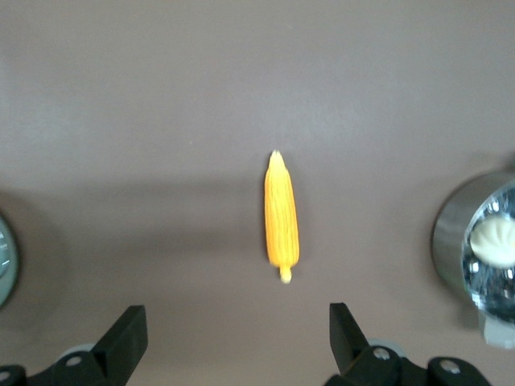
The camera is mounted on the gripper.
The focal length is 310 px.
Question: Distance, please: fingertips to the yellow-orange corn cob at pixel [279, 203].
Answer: 31.8 cm, roughly.

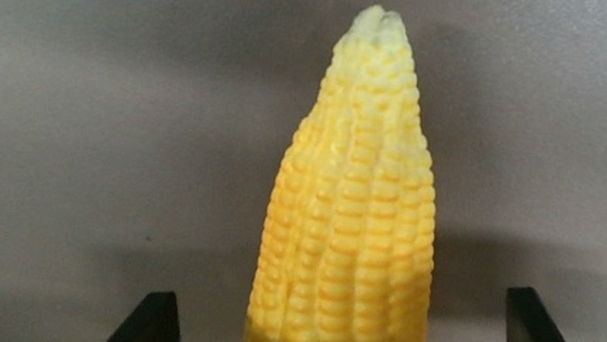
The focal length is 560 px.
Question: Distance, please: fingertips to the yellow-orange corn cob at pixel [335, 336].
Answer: 4.1 cm, roughly.

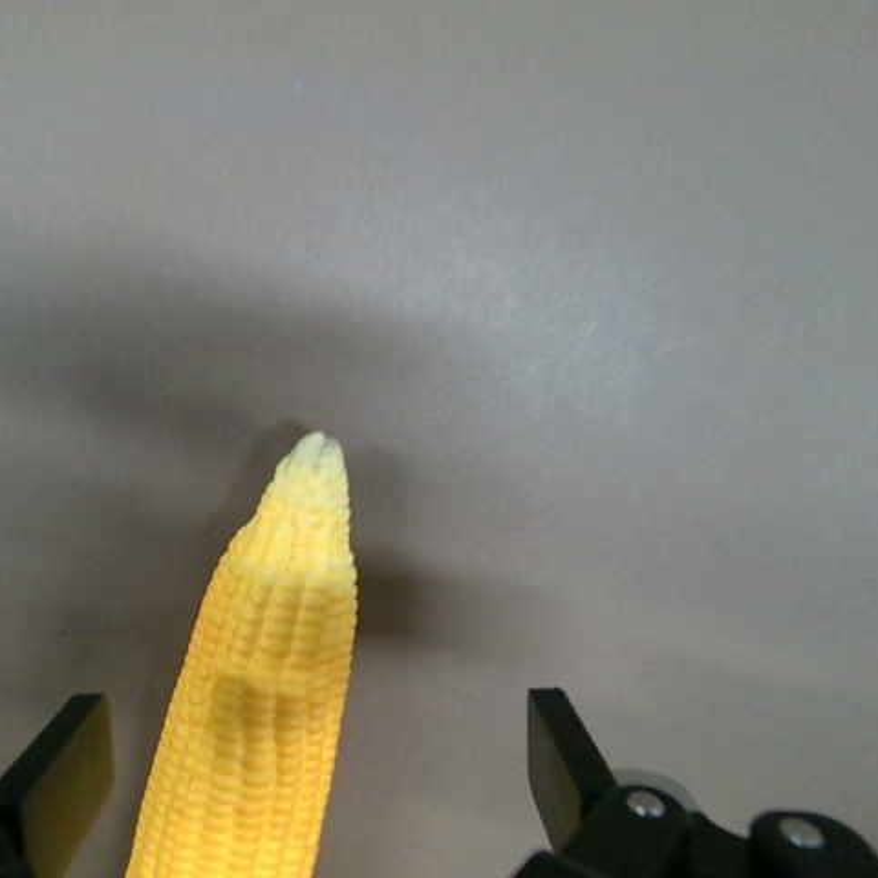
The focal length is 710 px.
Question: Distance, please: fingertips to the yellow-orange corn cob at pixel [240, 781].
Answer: 2.9 cm, roughly.

